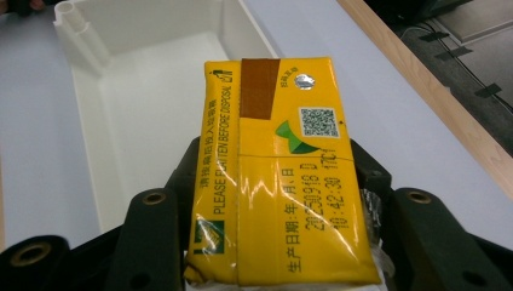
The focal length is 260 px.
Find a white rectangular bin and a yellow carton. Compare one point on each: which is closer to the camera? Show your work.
White rectangular bin: at (139, 45), depth ≈ 34.6 cm
Yellow carton: at (278, 233), depth ≈ 6.7 cm
Compare the depths: 6.7 < 34.6
Closer to the camera: yellow carton
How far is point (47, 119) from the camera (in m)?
0.31
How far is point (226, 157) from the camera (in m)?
0.08
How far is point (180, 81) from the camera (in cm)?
33.6
